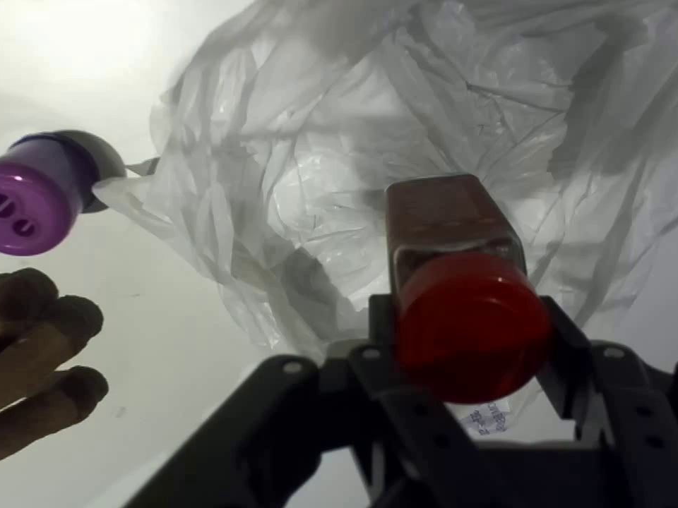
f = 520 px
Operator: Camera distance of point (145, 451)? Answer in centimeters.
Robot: 38.6cm
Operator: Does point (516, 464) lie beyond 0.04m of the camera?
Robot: yes
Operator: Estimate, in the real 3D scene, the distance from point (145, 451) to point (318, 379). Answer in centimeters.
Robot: 32.2cm
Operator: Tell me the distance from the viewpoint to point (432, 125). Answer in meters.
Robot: 0.297m
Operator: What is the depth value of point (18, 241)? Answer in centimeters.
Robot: 24.2cm
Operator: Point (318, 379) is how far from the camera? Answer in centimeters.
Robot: 11.9cm
